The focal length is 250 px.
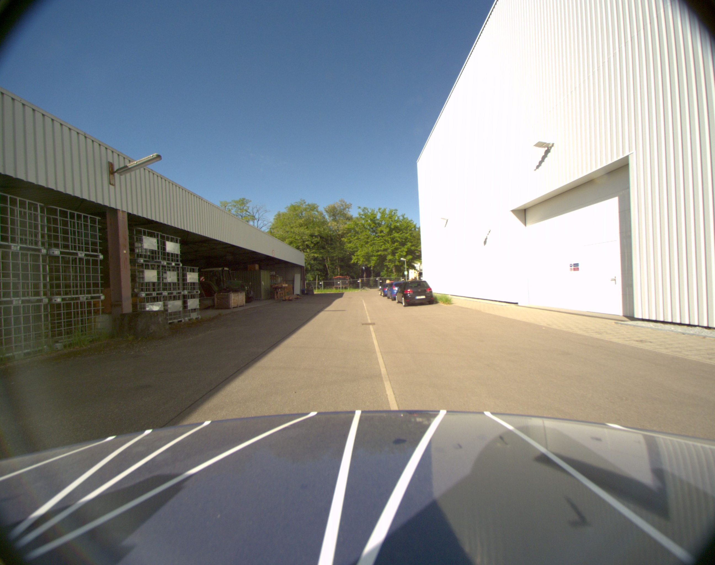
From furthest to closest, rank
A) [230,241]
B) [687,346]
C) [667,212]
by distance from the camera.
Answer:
[230,241]
[667,212]
[687,346]

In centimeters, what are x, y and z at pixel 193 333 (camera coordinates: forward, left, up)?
(884, 583, -168)

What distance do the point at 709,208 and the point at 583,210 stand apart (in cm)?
369

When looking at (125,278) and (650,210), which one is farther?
(125,278)

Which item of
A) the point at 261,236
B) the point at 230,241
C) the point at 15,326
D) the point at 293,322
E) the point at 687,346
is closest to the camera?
the point at 687,346

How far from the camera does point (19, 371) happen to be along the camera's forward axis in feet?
16.8

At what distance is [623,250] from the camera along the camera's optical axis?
7.30 metres

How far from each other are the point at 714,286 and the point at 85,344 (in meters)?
14.3

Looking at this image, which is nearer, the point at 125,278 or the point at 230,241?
the point at 125,278

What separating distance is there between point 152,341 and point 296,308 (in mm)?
9424

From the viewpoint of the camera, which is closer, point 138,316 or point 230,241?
point 138,316

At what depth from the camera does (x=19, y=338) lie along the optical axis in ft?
19.1

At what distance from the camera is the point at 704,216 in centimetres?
510

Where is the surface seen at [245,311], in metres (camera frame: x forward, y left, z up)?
(15.14, 6.82, -1.60)

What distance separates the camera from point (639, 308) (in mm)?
6355

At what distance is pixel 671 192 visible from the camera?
5608 millimetres

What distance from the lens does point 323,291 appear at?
4269 cm

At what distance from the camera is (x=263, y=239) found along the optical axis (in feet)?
63.1

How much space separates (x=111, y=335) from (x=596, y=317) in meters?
15.1

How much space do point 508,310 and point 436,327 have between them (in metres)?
4.42

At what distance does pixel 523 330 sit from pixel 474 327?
53.6 inches

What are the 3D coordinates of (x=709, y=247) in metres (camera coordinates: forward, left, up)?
(5.04, -7.04, 0.76)

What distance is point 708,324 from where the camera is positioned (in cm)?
514
